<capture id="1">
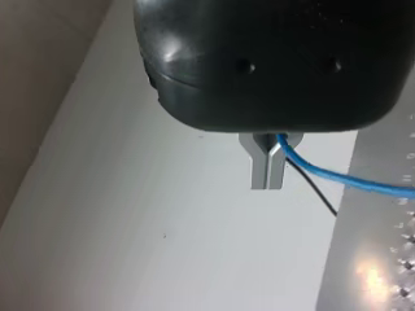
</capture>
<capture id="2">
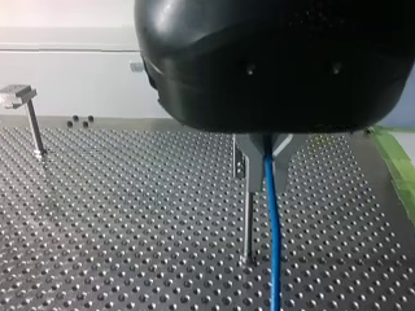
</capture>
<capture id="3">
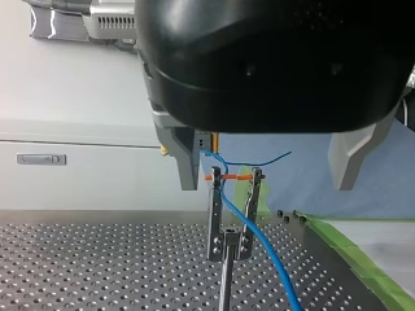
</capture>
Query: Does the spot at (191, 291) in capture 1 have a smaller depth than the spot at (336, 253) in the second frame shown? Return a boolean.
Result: False
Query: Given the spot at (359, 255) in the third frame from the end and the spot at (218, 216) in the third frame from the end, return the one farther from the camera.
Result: The spot at (218, 216) in the third frame from the end
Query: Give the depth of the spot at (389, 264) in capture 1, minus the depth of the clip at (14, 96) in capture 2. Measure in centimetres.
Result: -30 cm
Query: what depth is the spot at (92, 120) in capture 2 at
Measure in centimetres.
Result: Approx. 79 cm
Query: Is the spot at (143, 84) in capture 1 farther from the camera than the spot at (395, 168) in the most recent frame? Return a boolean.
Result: True
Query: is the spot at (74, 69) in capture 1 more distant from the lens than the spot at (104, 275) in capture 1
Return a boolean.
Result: True
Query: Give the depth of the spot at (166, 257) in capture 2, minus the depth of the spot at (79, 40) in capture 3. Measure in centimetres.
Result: -79 cm
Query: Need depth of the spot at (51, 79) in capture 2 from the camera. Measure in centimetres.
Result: Approx. 126 cm
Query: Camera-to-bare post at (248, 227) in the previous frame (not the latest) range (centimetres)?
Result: Approx. 40 cm
